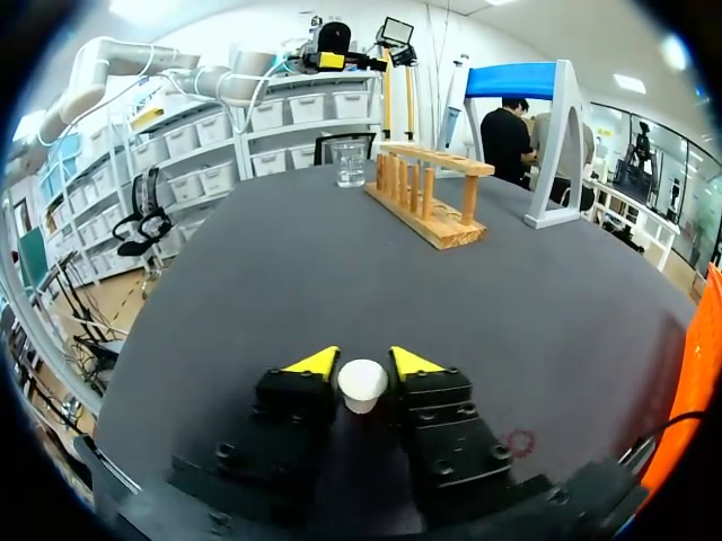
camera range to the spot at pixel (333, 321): 6 in.
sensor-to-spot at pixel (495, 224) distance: 11 in.
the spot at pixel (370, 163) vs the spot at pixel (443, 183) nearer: The spot at pixel (443, 183).
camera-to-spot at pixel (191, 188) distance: 60 in.
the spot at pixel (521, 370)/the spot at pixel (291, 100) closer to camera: The spot at pixel (521, 370).
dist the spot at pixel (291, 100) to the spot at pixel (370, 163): 52 in.
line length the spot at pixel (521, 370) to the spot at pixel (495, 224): 9 in.
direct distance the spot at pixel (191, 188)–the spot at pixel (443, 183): 78 in.
